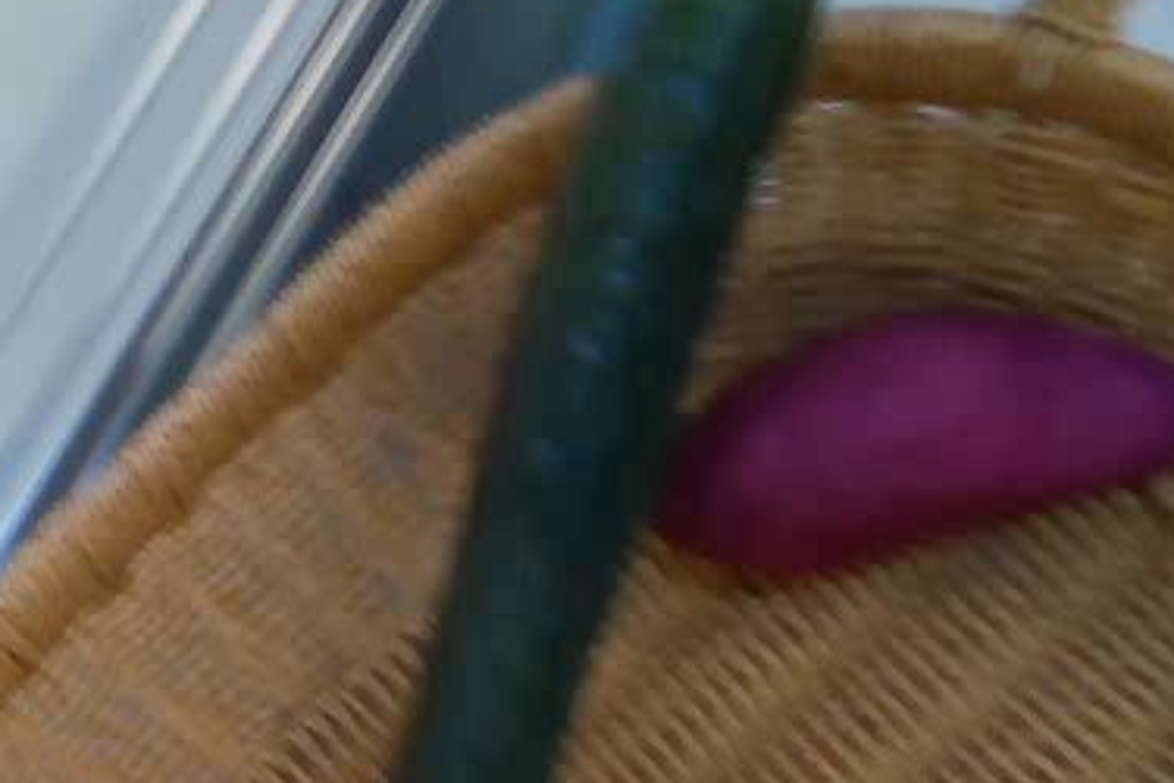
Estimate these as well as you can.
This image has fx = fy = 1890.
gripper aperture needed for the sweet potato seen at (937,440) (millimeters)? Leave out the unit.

49

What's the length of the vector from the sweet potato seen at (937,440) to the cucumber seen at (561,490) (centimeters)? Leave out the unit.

7.8

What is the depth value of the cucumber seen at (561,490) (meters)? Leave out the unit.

0.385

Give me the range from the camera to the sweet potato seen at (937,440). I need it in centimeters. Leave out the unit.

38.9

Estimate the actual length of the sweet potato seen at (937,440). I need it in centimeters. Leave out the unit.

10.5

